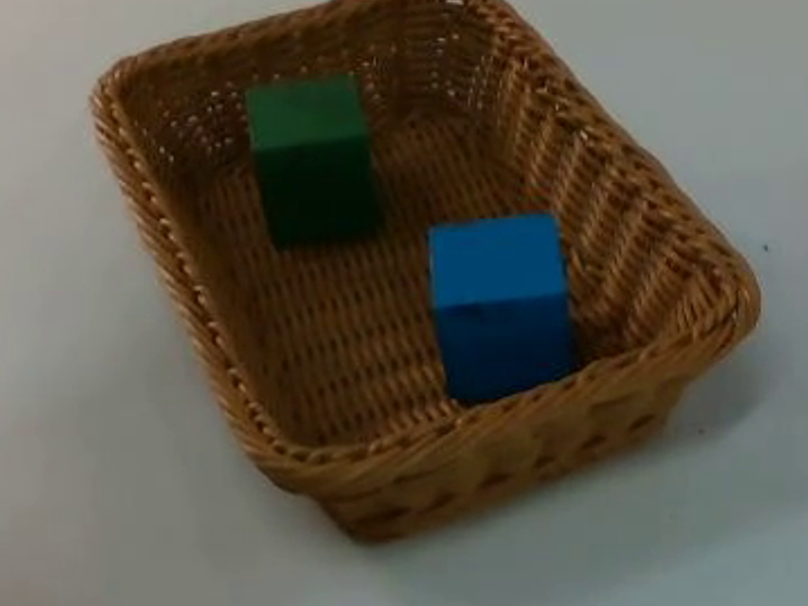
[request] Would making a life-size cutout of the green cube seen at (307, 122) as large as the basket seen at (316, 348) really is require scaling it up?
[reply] yes
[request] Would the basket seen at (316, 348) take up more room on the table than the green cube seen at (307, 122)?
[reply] yes
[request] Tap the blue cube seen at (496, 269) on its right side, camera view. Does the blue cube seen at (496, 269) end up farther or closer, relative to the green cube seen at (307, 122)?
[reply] closer
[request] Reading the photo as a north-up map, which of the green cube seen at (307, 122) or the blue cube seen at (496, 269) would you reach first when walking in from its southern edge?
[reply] the blue cube
